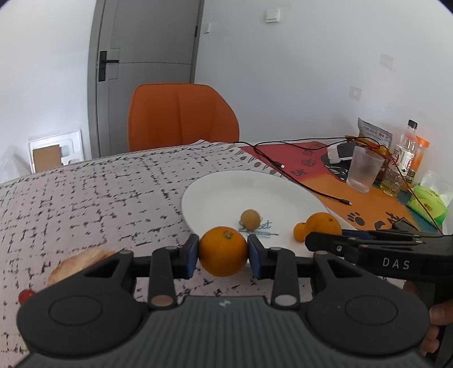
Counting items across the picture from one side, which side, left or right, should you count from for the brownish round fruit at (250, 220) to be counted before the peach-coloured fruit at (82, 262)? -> right
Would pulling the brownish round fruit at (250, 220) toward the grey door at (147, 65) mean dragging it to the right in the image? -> no
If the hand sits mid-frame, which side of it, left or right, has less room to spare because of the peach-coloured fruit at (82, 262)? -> left
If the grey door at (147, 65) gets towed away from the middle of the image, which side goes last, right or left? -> right
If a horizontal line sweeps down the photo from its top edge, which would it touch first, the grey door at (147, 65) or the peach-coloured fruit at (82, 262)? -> the grey door
